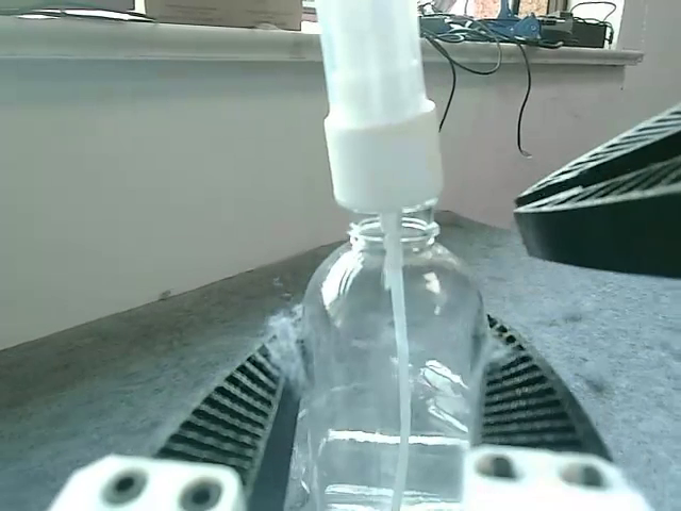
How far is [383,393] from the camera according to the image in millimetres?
101

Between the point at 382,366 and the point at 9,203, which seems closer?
the point at 382,366

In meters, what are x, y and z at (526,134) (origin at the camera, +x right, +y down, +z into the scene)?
(0.339, -0.219, 0.878)

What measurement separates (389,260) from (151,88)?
0.42 meters

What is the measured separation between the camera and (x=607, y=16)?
106.4 cm

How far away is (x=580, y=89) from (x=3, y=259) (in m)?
1.01

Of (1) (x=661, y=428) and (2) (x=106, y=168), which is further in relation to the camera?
(2) (x=106, y=168)

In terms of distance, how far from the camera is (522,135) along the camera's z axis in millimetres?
871

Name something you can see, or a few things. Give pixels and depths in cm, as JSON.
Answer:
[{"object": "bottle", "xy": [387, 350], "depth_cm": 9.9}]

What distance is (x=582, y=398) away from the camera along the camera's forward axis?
0.35m

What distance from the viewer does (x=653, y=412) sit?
336 mm

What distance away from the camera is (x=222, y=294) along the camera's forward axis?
1.688 feet

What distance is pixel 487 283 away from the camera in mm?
539

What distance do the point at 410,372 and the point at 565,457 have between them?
32 mm

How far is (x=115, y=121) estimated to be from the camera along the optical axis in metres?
0.43

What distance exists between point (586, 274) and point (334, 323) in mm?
542

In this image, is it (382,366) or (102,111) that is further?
(102,111)

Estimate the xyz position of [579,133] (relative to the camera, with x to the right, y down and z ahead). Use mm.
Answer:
(508, -257, 1023)
